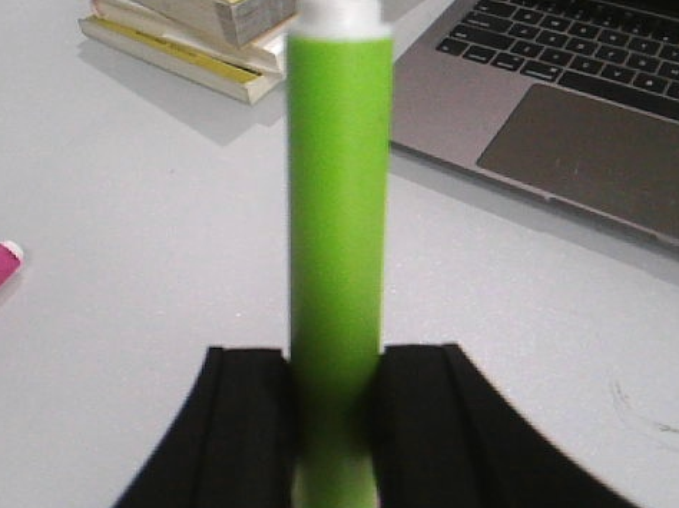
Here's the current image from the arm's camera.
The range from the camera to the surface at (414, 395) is ten centimetres.
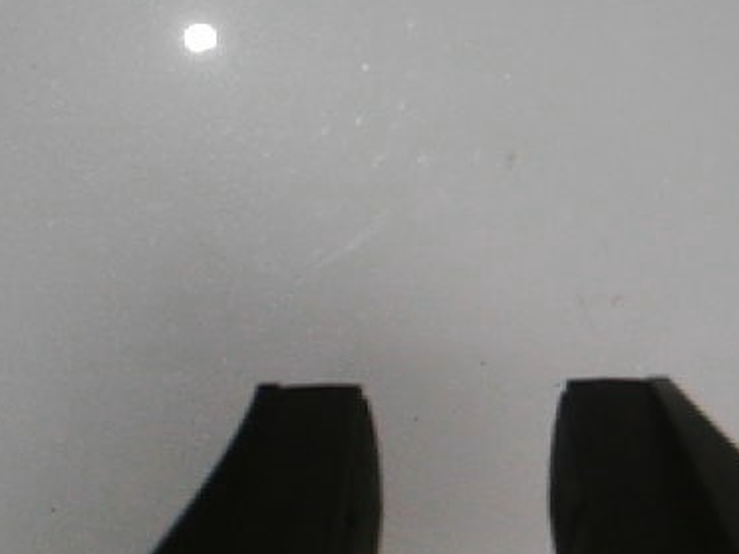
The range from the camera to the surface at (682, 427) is nine centimetres.
